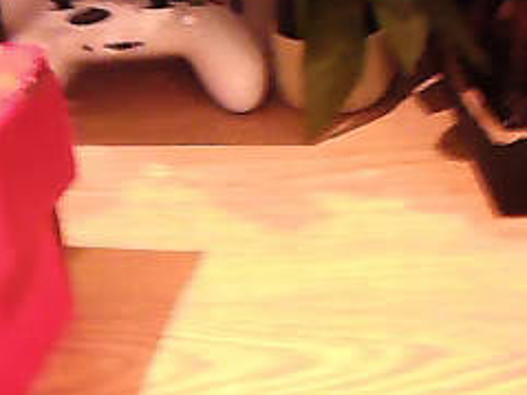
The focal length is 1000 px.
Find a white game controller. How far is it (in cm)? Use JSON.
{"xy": [166, 20], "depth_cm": 56.9}
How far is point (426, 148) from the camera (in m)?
0.52
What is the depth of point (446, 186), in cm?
48.1
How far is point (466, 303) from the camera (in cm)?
40.1
